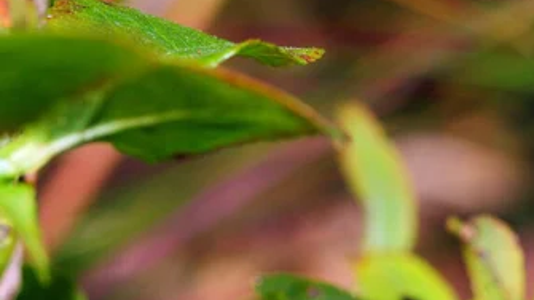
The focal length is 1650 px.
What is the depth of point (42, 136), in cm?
8.9
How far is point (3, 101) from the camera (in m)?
0.07
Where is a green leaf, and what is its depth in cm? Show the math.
Pixel: (164, 34)
Edges: (50, 11), (321, 56)
Size in pixels = sqrt((321 - 50)**2 + (56 - 11)**2) = 275 px
Physical size ~ 1.4 cm
Depth = focal length * physical size / size in pixels = 1650 * 1.4 / 275 = 8.4 cm
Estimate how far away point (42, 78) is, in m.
0.07
